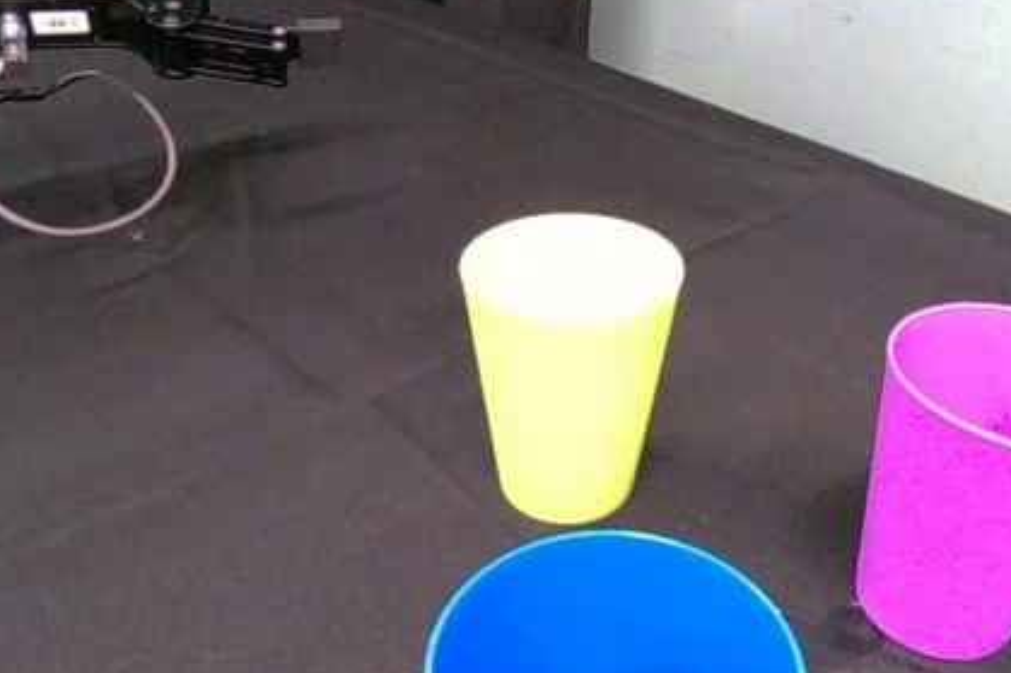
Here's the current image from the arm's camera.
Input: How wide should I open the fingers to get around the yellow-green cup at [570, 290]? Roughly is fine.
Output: approx. 5 centimetres
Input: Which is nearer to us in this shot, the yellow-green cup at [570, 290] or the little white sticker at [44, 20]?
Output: the yellow-green cup
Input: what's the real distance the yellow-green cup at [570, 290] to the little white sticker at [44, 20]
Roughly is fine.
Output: approx. 25 centimetres
